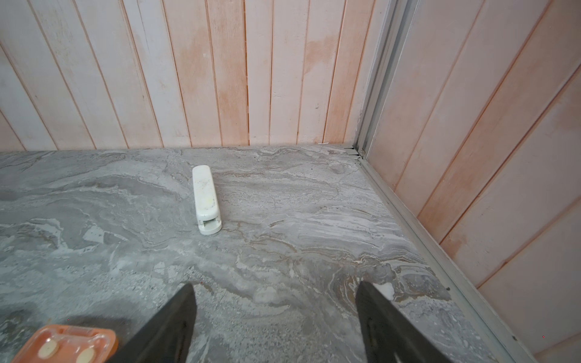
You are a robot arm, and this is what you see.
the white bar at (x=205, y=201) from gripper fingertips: 20.5 centimetres
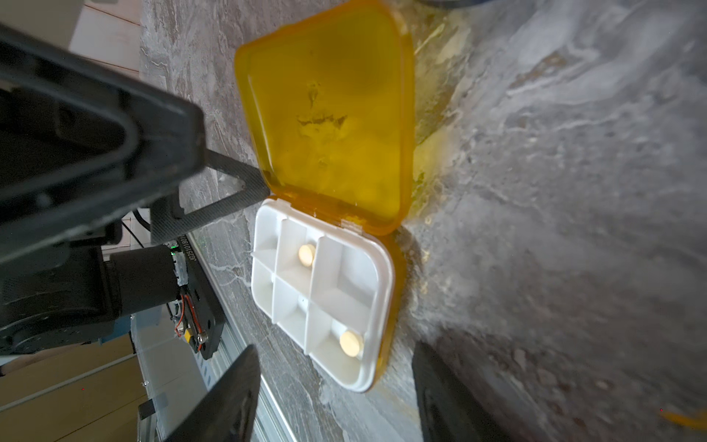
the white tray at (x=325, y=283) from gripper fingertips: 3.2 centimetres
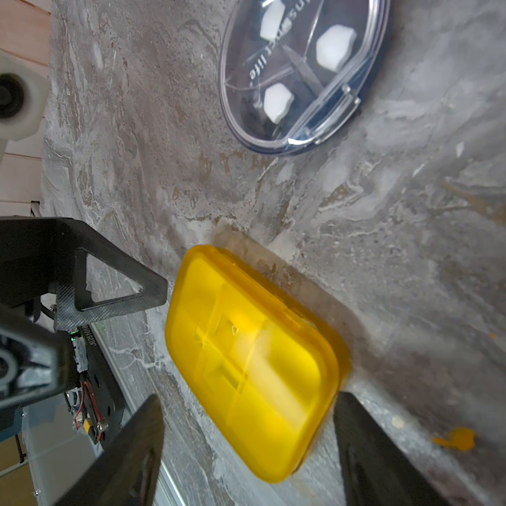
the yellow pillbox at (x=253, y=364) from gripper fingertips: 2.7 centimetres
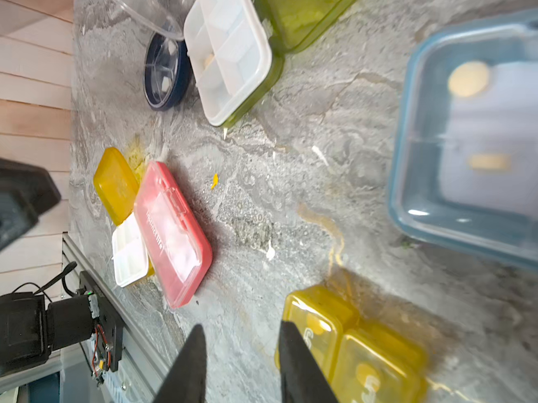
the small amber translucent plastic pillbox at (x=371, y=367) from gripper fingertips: 5.3 centimetres
